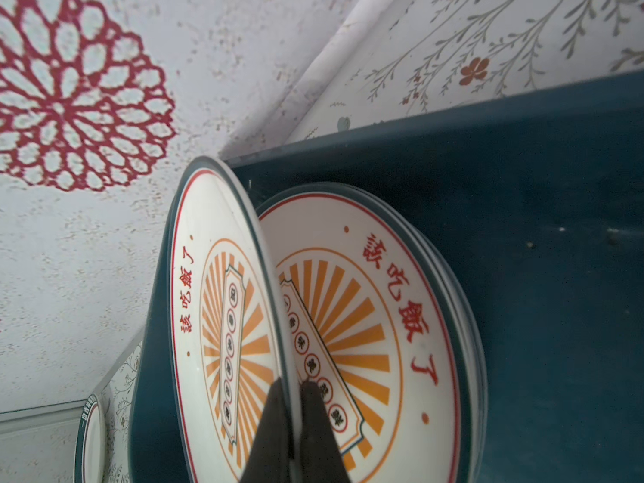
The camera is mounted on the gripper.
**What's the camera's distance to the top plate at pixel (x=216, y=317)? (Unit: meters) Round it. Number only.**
0.17

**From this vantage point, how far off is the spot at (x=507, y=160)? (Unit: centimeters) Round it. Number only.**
11

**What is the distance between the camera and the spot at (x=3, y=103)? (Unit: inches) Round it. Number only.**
7

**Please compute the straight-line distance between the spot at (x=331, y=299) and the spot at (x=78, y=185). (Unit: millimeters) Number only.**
280

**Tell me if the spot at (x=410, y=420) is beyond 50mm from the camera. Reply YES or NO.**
YES

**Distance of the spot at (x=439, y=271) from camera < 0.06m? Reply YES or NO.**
NO

